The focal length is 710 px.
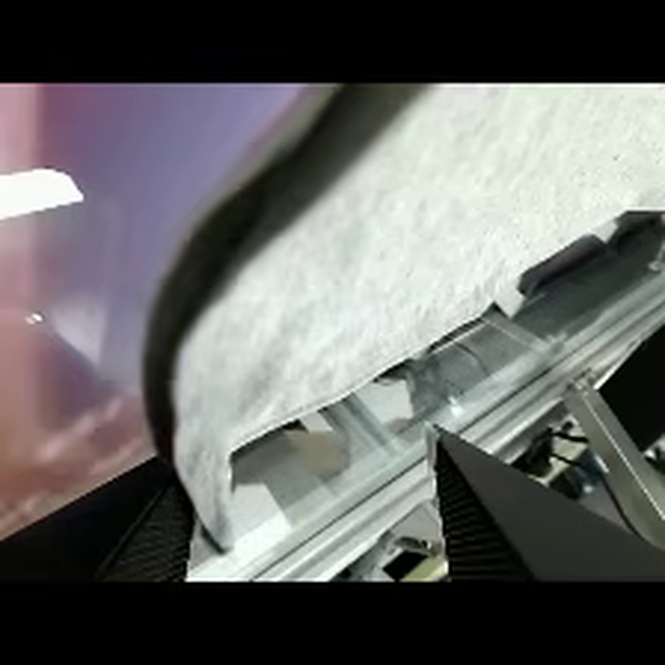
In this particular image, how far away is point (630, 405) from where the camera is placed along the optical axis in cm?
66.5
